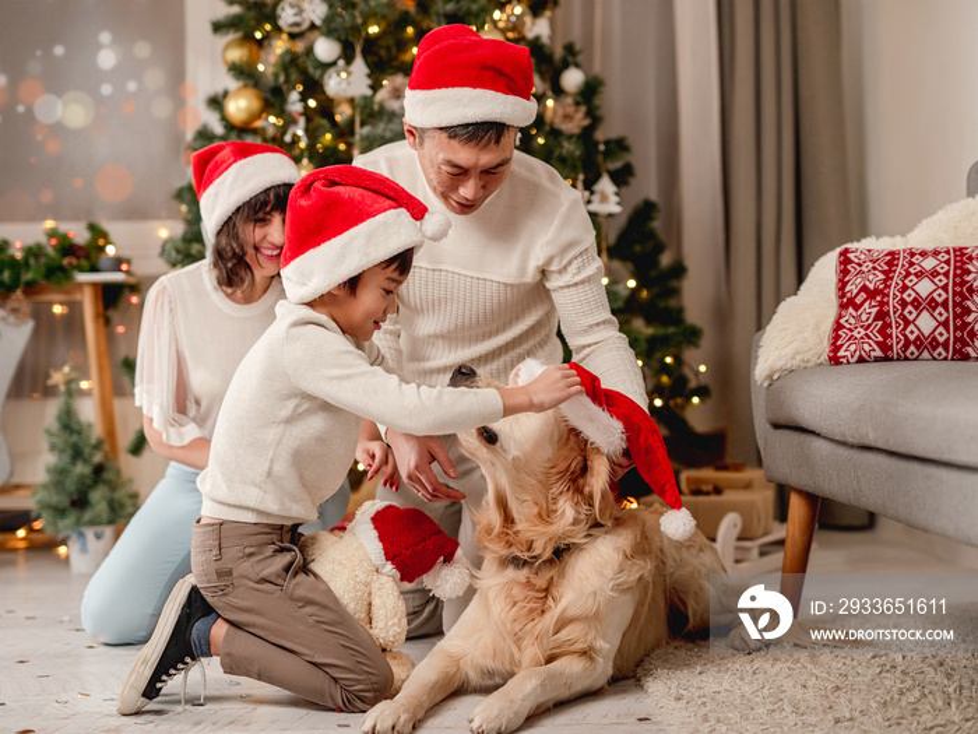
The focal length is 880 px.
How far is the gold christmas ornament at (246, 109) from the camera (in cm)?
297.1
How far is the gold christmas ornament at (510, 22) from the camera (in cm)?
290.2
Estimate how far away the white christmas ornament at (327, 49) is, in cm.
281.8
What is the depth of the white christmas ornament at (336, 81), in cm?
282.2
